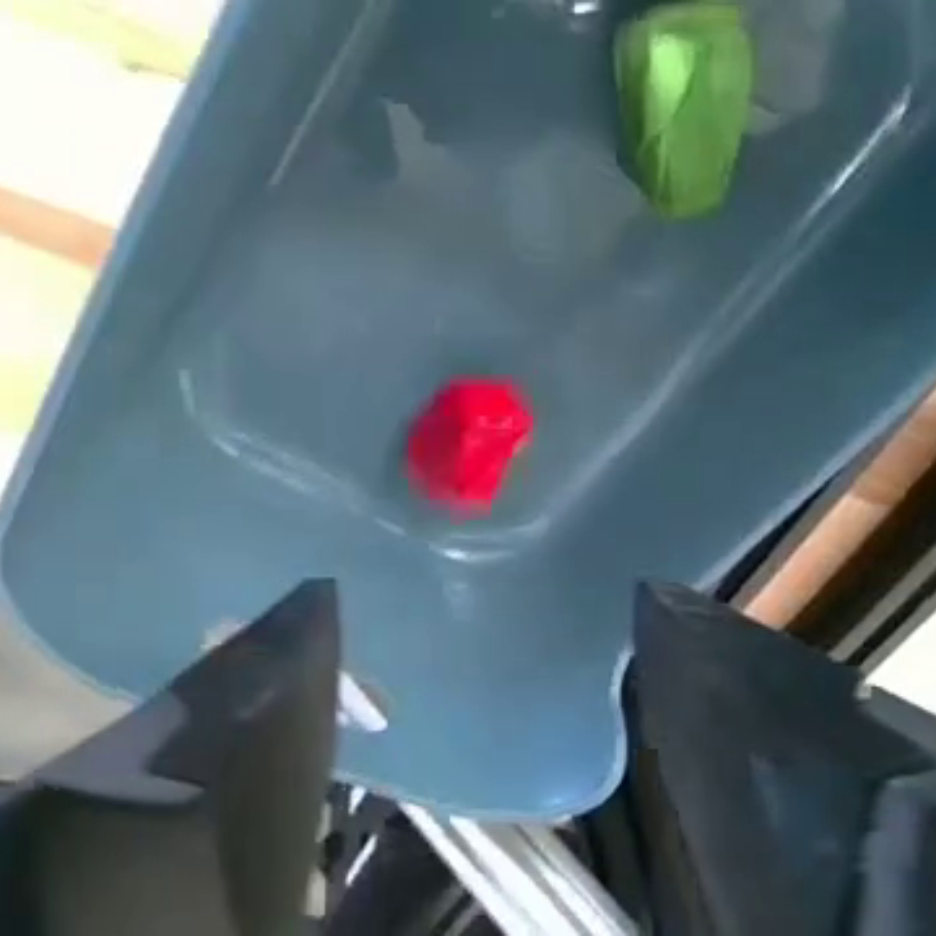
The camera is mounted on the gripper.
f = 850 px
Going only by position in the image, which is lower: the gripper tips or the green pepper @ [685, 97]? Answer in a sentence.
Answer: In the image, the gripper tips appear lower than the green pepper @ [685, 97].
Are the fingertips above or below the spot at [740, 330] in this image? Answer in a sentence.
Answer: The fingertips appear below the spot at [740, 330] in the image.
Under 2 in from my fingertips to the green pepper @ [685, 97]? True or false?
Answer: False
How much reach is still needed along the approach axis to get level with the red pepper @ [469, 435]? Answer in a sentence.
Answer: Depth-wise, along the approach, the red pepper @ [469, 435] lies in front of the fingers by 10.6 cm.
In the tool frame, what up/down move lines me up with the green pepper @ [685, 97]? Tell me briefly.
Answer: It's 6.6 cm up.
